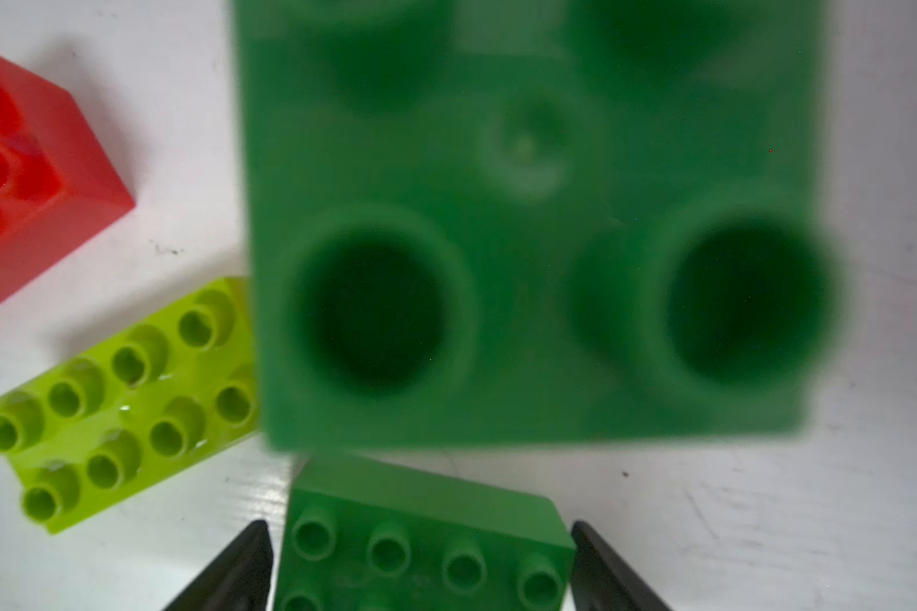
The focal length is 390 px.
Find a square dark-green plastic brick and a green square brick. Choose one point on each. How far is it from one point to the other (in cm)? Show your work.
Square dark-green plastic brick: at (428, 564), depth ≈ 8.4 cm
Green square brick: at (142, 406), depth ≈ 8.5 cm
Gap in the image plane ≈ 7.1 cm
Depth gap = 8.5 - 8.4 = 0.1 cm
Straight-line distance = √(gap in the image plane² + depth gap²) = √(7.1² + 0.1²) = 7.1 cm
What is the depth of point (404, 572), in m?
0.084
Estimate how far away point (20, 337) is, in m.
0.105
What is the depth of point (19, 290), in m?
0.103
